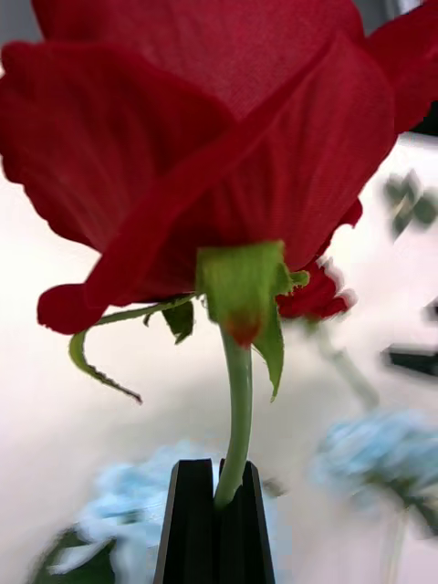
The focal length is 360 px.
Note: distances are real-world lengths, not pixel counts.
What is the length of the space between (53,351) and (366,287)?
39.3cm

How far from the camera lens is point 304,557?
37.1 centimetres

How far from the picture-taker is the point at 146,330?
0.343 m

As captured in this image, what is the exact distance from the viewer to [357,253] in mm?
493

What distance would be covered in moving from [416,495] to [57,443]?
33.5 centimetres

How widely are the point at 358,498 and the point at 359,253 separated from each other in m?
0.309

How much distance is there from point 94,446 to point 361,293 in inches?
14.65

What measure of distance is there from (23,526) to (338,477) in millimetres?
319

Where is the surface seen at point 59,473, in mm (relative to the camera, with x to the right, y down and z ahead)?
(-128, 148, 289)

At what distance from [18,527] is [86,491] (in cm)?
5.1

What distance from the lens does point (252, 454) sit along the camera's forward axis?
366 millimetres

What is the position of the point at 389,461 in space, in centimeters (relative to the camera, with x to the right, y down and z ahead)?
(16.6, 16.4, 34.2)

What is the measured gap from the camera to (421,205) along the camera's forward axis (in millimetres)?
574

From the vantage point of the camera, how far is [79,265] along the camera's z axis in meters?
0.327

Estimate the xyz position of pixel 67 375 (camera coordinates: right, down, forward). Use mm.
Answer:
(-128, 72, 305)

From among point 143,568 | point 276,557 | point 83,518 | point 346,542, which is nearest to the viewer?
point 143,568

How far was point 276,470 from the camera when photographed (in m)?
0.376

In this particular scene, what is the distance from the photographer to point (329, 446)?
1.351 feet

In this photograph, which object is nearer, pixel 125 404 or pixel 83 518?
pixel 83 518

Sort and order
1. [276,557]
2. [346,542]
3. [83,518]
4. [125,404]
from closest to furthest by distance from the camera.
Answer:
[83,518] < [125,404] < [276,557] < [346,542]

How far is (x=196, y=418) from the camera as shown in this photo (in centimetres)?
34.8

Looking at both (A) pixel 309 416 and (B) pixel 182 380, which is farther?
(A) pixel 309 416

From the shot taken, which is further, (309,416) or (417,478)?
(309,416)
